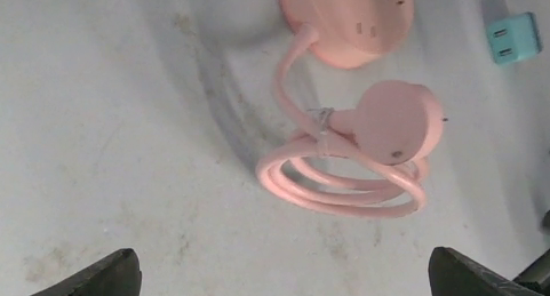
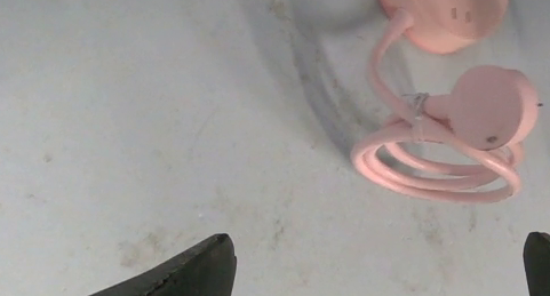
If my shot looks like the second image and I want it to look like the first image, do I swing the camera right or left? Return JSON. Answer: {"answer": "right"}
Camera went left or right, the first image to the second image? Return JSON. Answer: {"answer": "left"}
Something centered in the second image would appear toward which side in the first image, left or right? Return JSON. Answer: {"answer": "left"}
